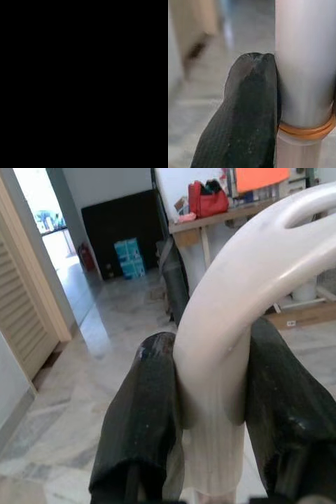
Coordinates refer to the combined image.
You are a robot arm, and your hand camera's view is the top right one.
> Now find how far the broom handle at pixel [314, 20] is from pixel [331, 107]. Reply in plain English.
Measured point to point, pixel [331, 107] and the broom handle at pixel [314, 20] are 0.035 m apart.
> Can you measure pixel [280, 137] to pixel [283, 4]? Reply in plain English.
The 3D distance between pixel [280, 137] and pixel [283, 4] comes to 0.048 m.
> distance pixel [323, 80] and pixel [283, 77]
Reply in plain English.
The vector from pixel [323, 80] to pixel [283, 77] has a length of 0.012 m.
> Measure how far pixel [304, 83] and pixel [209, 126] are from each other. Reply in plain English.
Pixel [304, 83] and pixel [209, 126] are 0.031 m apart.
> Distance from camera to the broom handle at pixel [314, 20]: does it exceed 0.04 m? Answer yes or no.
yes
> Tell me the distance from the viewpoint to pixel [280, 137]. Reply in plain English.
From the viewpoint of this photo, pixel [280, 137] is 0.106 m away.
